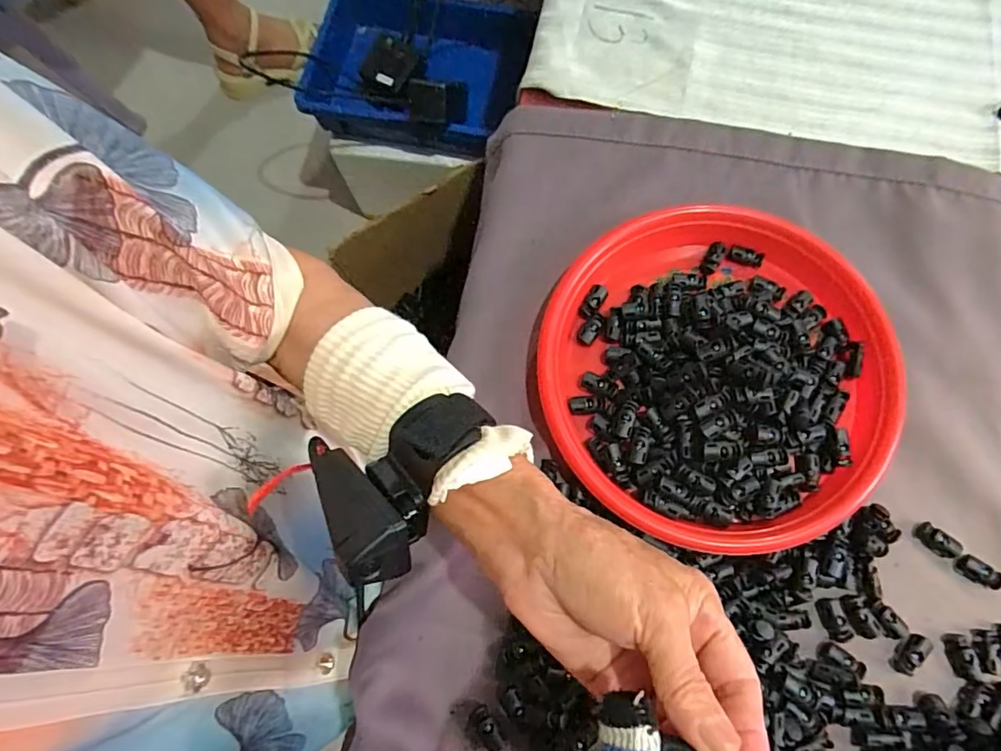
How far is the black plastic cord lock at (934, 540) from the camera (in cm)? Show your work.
Endpoints: (914, 526), (959, 557)
Physical size ≈ 3.9 cm
Size in pixels = √((959 − 914)² + (557 − 526)²) = 55 px
Focal length ≈ 530 px
Depth = focal length × physical size / size in pixels = 530 × 3.9 / 55 = 37.6 cm
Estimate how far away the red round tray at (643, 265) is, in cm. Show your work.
Endpoints: (533, 380), (906, 380)
Physical size ≈ 27.4 cm
Size in pixels = 906 − 533 = 373 px
Depth = focal length × physical size / size in pixels = 530 × 27.4 / 373 = 38.9 cm
